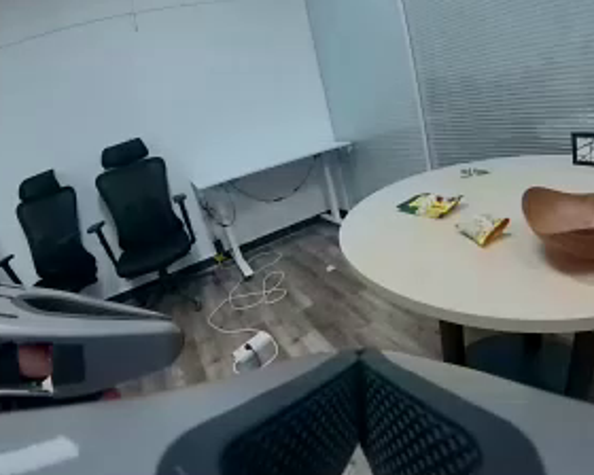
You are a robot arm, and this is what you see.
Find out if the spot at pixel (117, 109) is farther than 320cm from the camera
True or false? False
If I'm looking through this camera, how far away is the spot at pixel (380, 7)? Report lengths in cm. 159.9cm
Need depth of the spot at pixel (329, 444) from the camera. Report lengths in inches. 3.7in
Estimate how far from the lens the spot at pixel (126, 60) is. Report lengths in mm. 2139mm
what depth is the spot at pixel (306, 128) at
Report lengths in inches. 103.2in
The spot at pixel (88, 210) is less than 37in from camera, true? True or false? False
